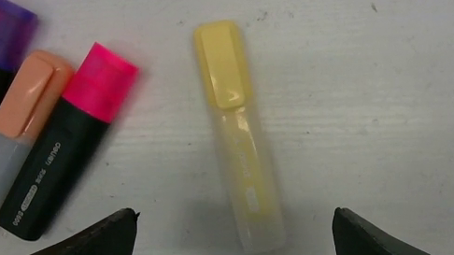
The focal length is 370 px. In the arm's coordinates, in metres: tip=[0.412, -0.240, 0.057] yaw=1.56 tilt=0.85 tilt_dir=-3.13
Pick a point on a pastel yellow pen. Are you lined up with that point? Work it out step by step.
Pastel yellow pen: pixel (246, 160)
Spot straight below the gripper: (242, 207)
Offset right in the image ≈ 0.001 m
Offset up in the image ≈ 0.023 m
Image right, in the arm's axes = (cos(yaw), sin(yaw)) = (cos(1.56), sin(1.56)) = (0.011, 1.000)
Image up, in the arm's axes = (-sin(yaw), cos(yaw)) = (-1.000, 0.011)
Move = offset right · image right + offset up · image up = 0.001 · (0.011, 1.000) + 0.023 · (-1.000, 0.011) = (-0.023, 0.001) m
Goal = tip + move = (0.412, -0.240) + (-0.023, 0.001) = (0.389, -0.239) m
Distance to move = √((-0.023)² + 0.001²) = 0.023 m
Lined up (within 0.02 m)? 0.023 ≥ 0.02, so no
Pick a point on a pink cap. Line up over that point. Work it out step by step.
Pink cap: pixel (100, 85)
Spot straight below the gripper: (242, 207)
Offset right in the image ≈ -0.071 m
Offset up in the image ≈ 0.059 m
Image right, in the arm's axes = (cos(yaw), sin(yaw)) = (cos(1.56), sin(1.56)) = (0.011, 1.000)
Image up, in the arm's axes = (-sin(yaw), cos(yaw)) = (-1.000, 0.011)
Move = offset right · image right + offset up · image up = -0.071 · (0.011, 1.000) + 0.059 · (-1.000, 0.011) = (-0.060, -0.070) m
Goal = tip + move = (0.412, -0.240) + (-0.060, -0.070) = (0.352, -0.310) m
Distance to move = √((-0.060)² + (-0.070)²) = 0.092 m
Lined up already (within 0.02 m)? 0.092 ≥ 0.02, so no
